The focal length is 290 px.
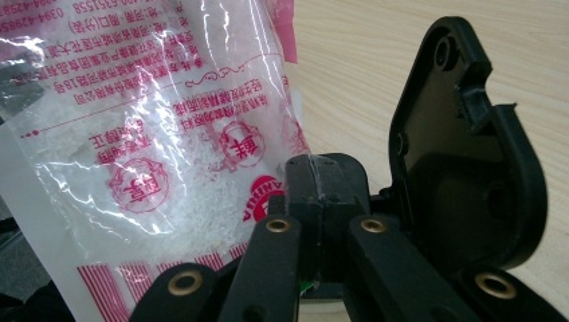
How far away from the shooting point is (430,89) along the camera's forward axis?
0.10m

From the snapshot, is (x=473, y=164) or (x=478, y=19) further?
(x=478, y=19)

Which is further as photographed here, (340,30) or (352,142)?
(340,30)

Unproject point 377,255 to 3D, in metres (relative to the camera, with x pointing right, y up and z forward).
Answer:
(0.019, -0.020, 0.060)

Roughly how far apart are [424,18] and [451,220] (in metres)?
0.30

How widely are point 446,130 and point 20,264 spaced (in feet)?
5.13

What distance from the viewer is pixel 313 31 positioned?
1.155 ft

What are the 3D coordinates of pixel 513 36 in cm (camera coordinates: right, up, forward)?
(21.5, 11.6, 27.1)

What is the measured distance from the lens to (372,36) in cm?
32.1

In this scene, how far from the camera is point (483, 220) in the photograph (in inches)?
2.80

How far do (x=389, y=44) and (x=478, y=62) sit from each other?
26.4 cm

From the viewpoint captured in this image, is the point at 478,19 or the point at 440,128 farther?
the point at 478,19

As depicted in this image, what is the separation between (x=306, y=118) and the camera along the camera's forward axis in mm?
287

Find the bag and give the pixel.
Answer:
(136,134)

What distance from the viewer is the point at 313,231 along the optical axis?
8.1 cm

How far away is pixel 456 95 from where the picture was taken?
78 mm

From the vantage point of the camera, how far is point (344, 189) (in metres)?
0.09

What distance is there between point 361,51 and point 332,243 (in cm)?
28.1
